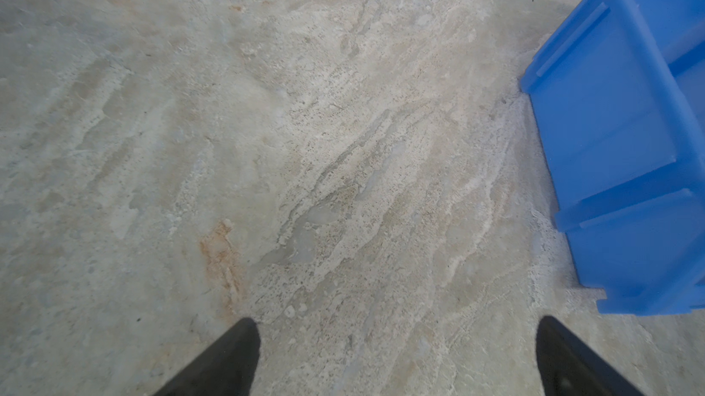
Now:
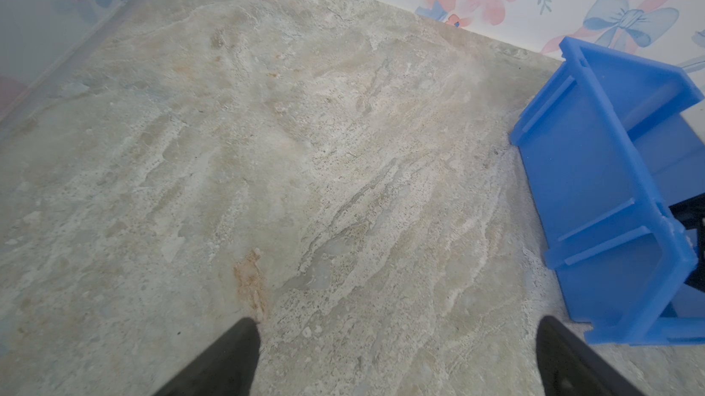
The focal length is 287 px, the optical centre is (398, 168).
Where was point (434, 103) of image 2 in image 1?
[433, 44]
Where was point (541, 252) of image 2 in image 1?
[551, 213]
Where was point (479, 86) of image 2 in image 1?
[485, 22]
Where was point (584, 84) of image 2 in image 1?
[620, 11]
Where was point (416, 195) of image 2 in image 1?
[413, 152]
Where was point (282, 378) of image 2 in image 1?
[263, 363]
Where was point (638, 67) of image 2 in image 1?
out of view
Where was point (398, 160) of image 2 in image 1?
[391, 111]
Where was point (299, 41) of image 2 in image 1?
out of view
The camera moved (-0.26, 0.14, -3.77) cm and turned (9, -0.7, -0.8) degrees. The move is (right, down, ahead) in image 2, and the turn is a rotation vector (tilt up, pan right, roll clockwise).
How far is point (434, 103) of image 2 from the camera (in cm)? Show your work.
Same point in image 1: (433, 44)
Lens distortion: small, but non-square pixels can throw off triangulation
Depth ~ 35.7 cm
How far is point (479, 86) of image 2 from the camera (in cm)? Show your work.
Same point in image 1: (485, 22)
Lens distortion: small, but non-square pixels can throw off triangulation
Depth ~ 39.6 cm
